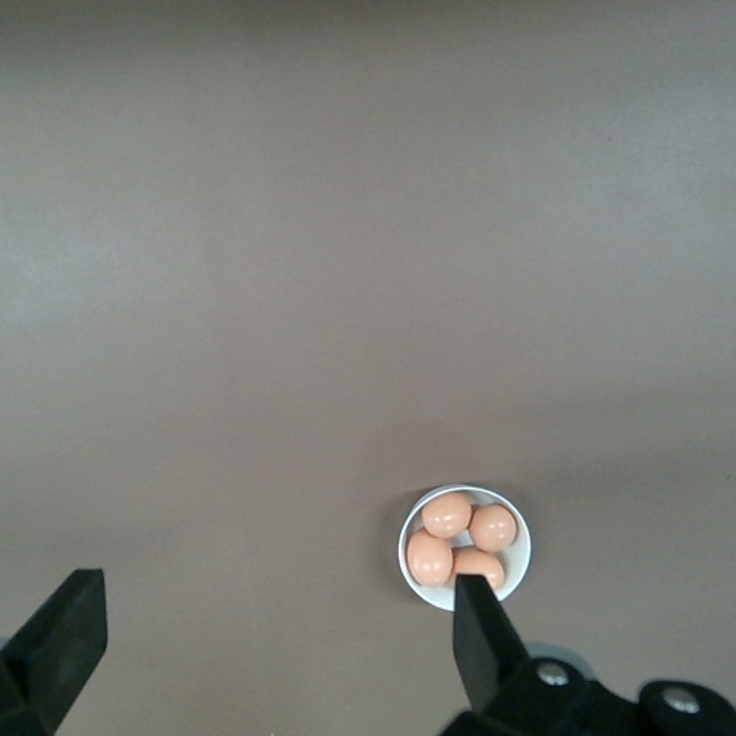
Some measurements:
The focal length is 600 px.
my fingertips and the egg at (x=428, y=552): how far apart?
about 40 cm
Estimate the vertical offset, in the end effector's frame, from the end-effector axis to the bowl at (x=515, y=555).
down: 15 cm
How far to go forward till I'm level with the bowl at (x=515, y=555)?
about 36 cm
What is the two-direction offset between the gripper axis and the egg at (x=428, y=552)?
right: 11 cm, down: 15 cm
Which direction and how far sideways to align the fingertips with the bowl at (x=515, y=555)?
right: 19 cm
